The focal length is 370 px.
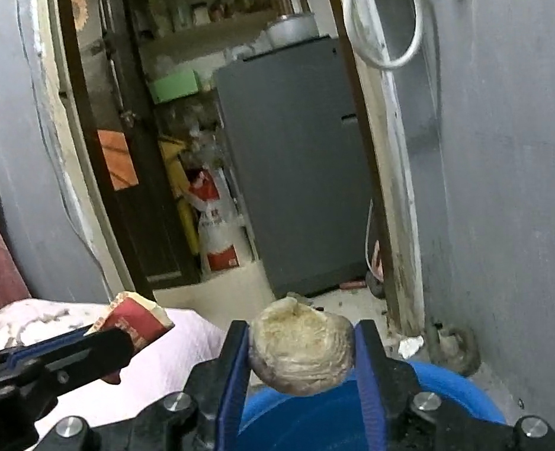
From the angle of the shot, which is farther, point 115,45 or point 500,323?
point 115,45

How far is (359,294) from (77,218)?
94.4 cm

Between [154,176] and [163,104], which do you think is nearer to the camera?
[154,176]

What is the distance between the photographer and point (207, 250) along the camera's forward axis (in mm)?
1748

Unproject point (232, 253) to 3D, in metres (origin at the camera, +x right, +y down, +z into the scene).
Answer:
(-0.218, 0.136, 1.749)

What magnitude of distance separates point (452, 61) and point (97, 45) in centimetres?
146.7

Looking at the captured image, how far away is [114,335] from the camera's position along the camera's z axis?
14.1 cm

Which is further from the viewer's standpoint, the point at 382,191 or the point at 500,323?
the point at 382,191

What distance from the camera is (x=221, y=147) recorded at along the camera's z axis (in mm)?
1693

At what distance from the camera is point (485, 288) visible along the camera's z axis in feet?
2.355

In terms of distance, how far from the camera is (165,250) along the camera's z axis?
5.370 feet

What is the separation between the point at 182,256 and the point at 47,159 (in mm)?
1016

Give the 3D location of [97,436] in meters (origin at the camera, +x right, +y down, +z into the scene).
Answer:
(-0.043, 0.049, 0.068)

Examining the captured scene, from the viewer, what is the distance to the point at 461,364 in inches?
30.44

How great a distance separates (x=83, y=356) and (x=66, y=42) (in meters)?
0.889

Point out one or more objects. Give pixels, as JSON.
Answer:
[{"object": "blue plastic bucket", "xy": [455, 393]}]

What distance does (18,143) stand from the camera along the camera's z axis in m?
0.688

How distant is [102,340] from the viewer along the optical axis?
135 millimetres
